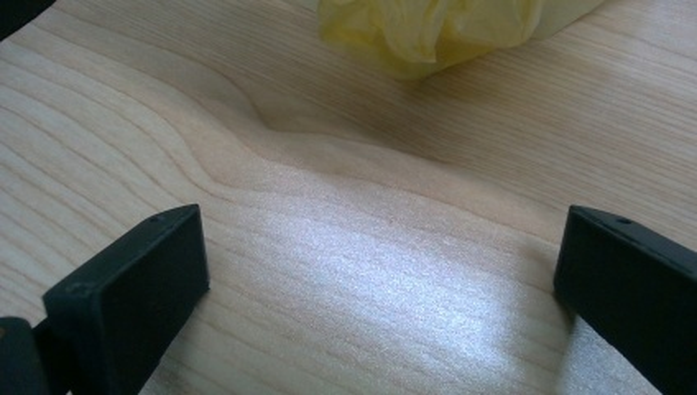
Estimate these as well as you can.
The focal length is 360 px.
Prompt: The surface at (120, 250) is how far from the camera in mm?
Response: 65

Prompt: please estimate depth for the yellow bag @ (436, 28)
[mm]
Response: 100

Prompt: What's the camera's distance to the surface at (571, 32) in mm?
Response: 139

